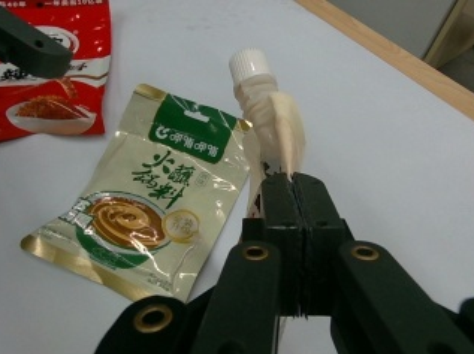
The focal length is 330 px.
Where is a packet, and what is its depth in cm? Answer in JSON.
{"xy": [132, 238], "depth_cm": 22.9}
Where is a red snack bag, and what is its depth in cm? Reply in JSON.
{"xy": [5, 105], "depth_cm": 28.1}
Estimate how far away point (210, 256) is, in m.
0.243
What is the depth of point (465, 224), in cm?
28.8
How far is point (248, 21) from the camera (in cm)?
45.4
